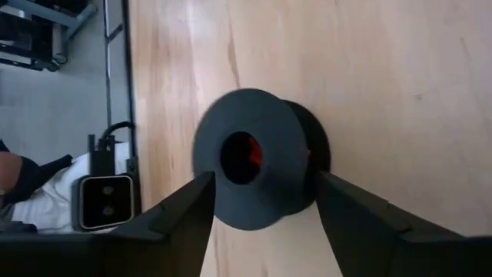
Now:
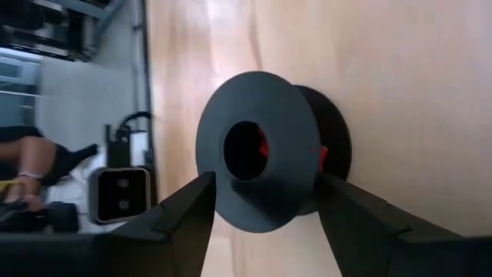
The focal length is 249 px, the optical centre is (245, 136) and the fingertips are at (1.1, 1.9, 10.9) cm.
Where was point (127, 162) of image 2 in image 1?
[112, 170]
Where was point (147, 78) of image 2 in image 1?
[129, 89]
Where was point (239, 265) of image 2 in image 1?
[223, 266]
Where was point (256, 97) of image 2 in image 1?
[249, 110]
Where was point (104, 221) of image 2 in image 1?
[89, 227]
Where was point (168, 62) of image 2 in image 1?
[151, 74]
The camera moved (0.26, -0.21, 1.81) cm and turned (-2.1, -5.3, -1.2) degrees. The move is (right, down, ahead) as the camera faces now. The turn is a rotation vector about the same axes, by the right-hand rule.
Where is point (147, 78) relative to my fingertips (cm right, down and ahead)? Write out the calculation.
Match in image 1: (129, 89)
Lens distortion: small
Without the rotation = (129, 89) rotated by (2.1, 5.3, 1.2) degrees = (156, 79)
Disparity in x = 156 - 147 = 9 px, too small to triangulate
Depth ≈ 25.6 cm
Right of the camera = (x - centre x) × depth / focal length = (147 - 245) × 25.6 / 249 = -10.1 cm
Down from the camera = (y - centre y) × depth / focal length = (78 - 136) × 25.6 / 249 = -6.0 cm
Offset = (right, down, depth) - fingertips = (-10.1, -6.0, 25.6) - (1.1, 1.9, 10.9) = (-11.2, -7.9, 14.7) cm
Is that point where the fingertips would close? no
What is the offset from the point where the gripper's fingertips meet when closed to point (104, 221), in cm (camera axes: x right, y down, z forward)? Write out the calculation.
Match in image 1: (89, 227)
Lens distortion: small
Without the rotation = (89, 227) rotated by (2.1, 5.3, 1.2) degrees = (119, 210)
Disparity in x = 119 - 104 = 15 px
Pixels from centre = 119 - 245 = -126 px
Depth = (focal length × move right - pixels from centre × move ahead) / disparity = (249 × 0.26 - (-126) × 1.81) / 15 = (64.74 - (-228.06)) / 15 = 292.8 / 15 = 19.5 cm
Right of the camera = (x - centre x) × depth / focal length = (104 - 245) × 19.5 / 249 = -11.0 cm
Down from the camera = (y - centre y) × depth / focal length = (221 - 136) × 19.5 / 249 = 6.7 cm
Offset = (right, down, depth) - fingertips = (-11.0, 6.7, 19.5) - (1.1, 1.9, 10.9) = (-12.1, 4.8, 8.6) cm
Is that point where the fingertips would close? no
